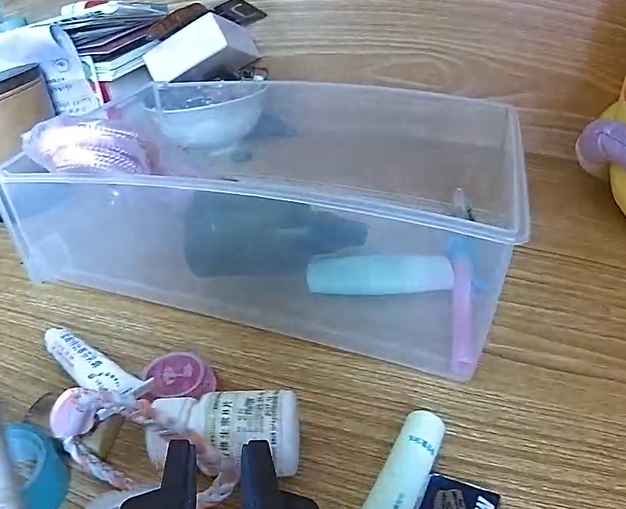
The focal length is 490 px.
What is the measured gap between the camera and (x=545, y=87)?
0.365 meters

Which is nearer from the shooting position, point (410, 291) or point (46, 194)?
point (410, 291)

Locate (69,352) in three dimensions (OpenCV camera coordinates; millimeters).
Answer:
(-103, 40, 187)

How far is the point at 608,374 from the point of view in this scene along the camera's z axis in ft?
0.631

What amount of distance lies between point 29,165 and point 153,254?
0.340ft

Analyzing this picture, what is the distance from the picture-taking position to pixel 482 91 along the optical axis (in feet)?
1.264

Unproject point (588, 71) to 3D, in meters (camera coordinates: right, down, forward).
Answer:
(0.233, -0.157, 0.343)

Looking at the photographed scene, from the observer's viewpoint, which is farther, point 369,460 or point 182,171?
point 182,171

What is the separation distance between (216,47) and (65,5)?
22.8 cm

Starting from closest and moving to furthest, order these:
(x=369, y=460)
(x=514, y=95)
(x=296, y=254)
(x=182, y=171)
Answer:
(x=369, y=460) → (x=296, y=254) → (x=182, y=171) → (x=514, y=95)

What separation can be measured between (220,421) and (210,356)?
68 mm

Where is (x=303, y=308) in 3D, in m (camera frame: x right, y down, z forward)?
(-0.004, 0.022, 0.204)

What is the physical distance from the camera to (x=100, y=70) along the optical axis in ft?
1.161

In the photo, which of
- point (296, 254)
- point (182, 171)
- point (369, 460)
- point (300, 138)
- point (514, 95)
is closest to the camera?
point (369, 460)

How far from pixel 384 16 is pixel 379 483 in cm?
36.1

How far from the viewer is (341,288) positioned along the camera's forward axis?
19.0cm

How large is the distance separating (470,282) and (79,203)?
0.568 feet

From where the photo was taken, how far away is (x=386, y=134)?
1.009 ft

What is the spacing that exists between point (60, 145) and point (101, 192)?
31 mm

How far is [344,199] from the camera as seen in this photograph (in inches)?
6.65

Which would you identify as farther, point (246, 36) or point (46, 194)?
point (246, 36)

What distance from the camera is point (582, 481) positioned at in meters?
0.150

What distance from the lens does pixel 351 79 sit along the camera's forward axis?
41.5 centimetres
